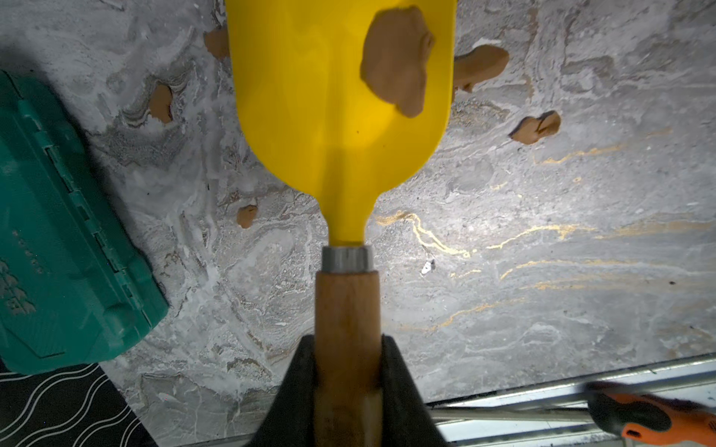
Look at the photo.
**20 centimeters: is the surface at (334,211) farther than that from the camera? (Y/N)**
N.

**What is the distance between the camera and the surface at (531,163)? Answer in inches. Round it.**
6 inches.

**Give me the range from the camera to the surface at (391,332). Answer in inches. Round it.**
9 inches.

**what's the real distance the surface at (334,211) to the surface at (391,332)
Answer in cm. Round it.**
17 centimeters.

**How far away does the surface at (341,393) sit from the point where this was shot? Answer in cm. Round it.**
7 centimeters.

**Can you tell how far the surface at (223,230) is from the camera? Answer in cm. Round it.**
23 centimeters.

